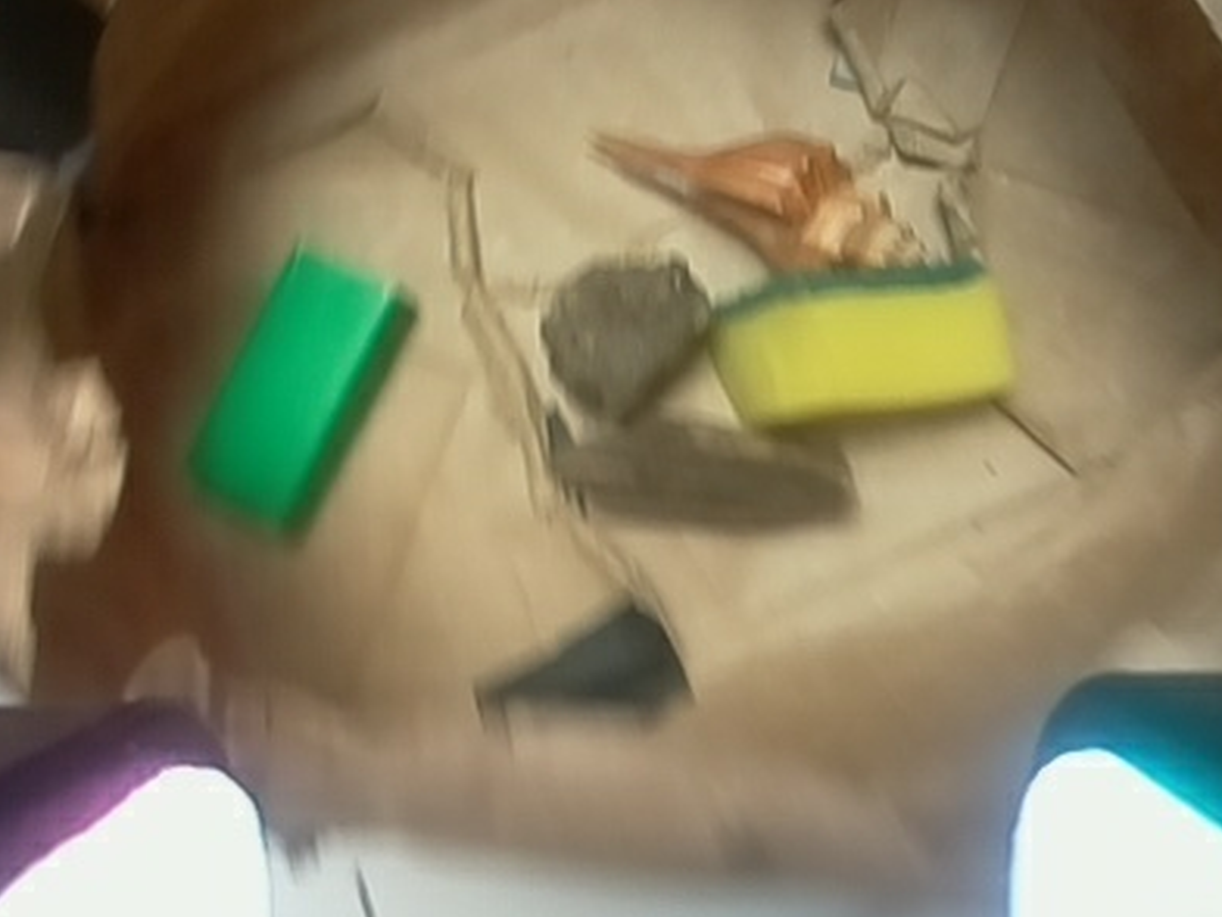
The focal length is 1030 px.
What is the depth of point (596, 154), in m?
0.250
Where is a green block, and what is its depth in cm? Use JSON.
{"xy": [294, 400], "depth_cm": 23.3}
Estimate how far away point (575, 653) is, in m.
0.233
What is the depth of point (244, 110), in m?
0.253
